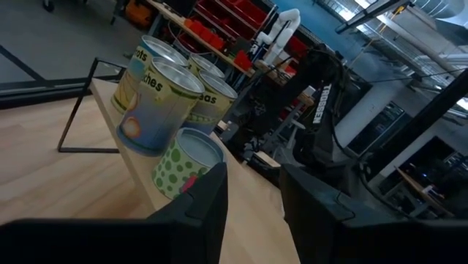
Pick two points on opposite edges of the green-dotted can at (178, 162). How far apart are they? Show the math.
Real size ≈ 8.2 cm
Edge pixels: (153, 181), (212, 138)
Apparent size = √((212 - 153)² + (181 - 138)²) = 73 px
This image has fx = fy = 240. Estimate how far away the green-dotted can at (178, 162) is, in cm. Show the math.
Depth = focal length · real size / apparent size = 240 · 8.2 / 73 = 27.0 cm
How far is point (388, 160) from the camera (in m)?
0.653
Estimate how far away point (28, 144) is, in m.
0.367
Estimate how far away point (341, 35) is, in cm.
415.3
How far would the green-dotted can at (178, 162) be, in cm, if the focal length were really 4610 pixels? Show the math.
Depth = focal length · real size / apparent size = 4610 · 8.2 / 73 = 517.8 cm
